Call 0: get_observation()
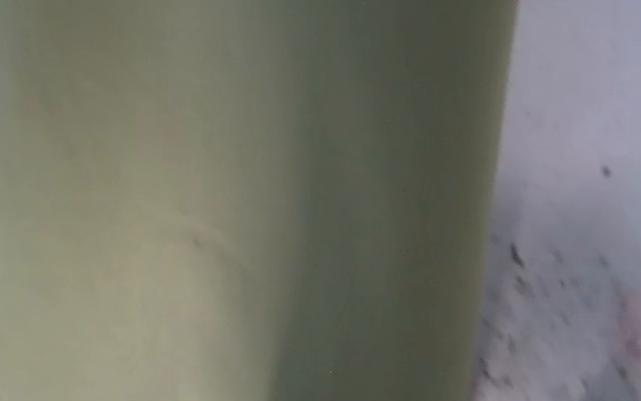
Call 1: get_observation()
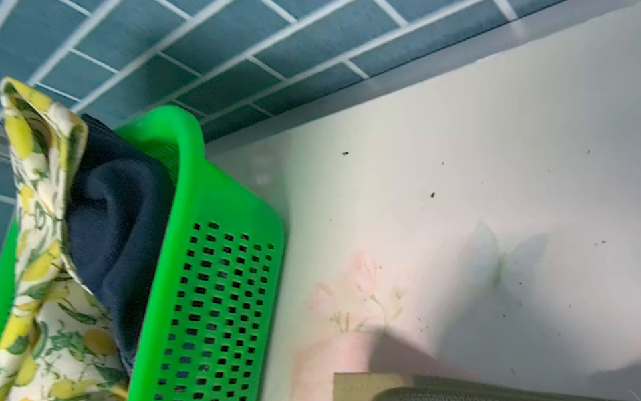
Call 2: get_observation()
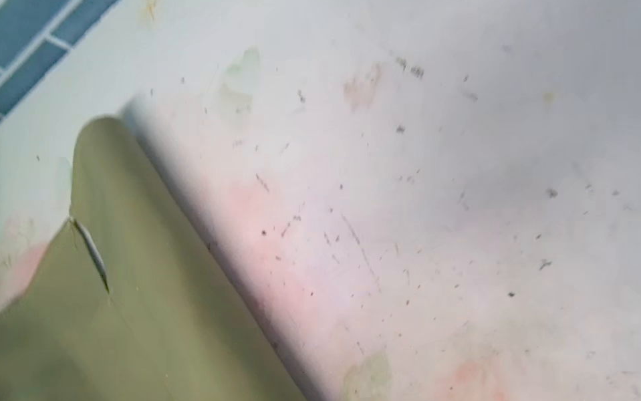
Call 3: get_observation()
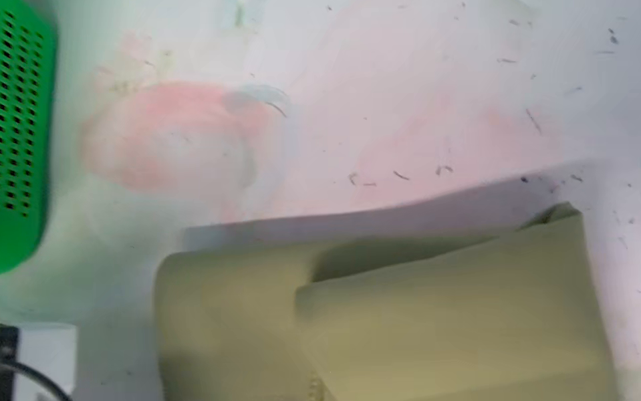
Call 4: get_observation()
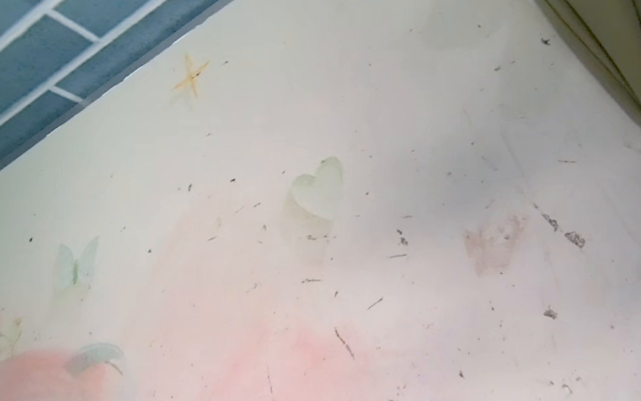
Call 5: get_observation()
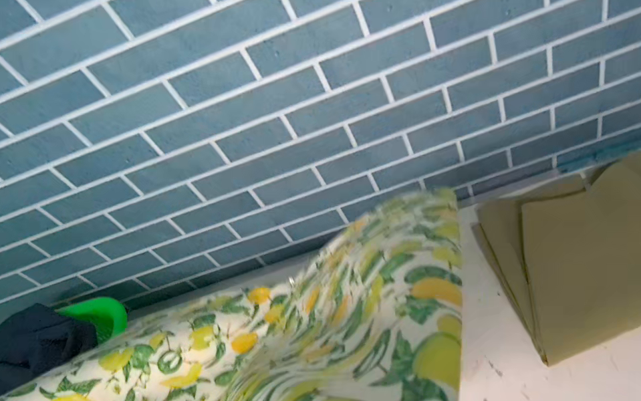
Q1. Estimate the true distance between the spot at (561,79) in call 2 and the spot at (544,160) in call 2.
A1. Approx. 1.5 in

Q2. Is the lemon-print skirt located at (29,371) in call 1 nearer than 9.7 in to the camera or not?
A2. No

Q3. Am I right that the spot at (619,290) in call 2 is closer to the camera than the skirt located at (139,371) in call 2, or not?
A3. Yes

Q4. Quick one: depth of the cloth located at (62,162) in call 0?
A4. Approx. 4.3 in

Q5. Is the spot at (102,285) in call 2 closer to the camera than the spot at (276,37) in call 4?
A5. No

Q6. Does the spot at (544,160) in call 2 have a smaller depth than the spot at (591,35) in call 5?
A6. Yes

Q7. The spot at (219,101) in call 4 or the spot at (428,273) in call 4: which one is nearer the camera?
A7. The spot at (428,273) in call 4

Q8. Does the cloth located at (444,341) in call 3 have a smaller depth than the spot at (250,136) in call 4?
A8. Yes

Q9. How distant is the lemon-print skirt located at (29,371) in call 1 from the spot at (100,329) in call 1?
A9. Approx. 1.7 in

